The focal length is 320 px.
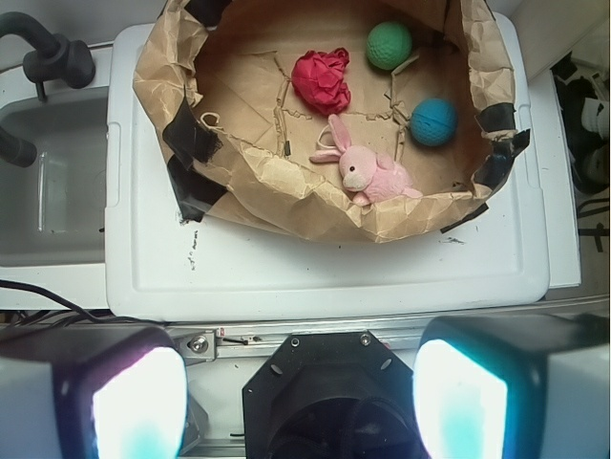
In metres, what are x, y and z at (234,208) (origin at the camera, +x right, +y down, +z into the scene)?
(-0.044, -0.020, 0.248)

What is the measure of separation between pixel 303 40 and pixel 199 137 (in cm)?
19.2

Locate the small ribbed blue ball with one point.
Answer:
(432,122)

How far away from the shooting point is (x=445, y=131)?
26.9 centimetres

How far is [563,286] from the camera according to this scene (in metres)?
0.297

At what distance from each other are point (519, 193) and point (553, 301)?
0.114 metres

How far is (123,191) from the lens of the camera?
0.990 feet

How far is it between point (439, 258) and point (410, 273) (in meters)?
0.032

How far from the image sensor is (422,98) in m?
0.309

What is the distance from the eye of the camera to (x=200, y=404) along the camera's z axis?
289 millimetres

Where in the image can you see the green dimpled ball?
(390,45)

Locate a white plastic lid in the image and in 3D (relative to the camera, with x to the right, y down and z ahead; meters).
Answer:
[315, 273], at (0.024, 0.036, 0.297)

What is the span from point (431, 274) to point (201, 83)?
28.6 centimetres

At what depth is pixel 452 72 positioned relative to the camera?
300 millimetres

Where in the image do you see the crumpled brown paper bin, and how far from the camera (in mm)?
[286,195], 189 mm

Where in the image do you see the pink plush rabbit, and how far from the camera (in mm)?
(370, 171), 264 mm

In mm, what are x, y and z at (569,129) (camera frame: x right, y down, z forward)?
(299, -112, 307)

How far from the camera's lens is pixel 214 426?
0.287 meters

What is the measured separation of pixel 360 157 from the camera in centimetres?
26.5

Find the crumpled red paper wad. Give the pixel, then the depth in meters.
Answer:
(322,79), 0.280 meters
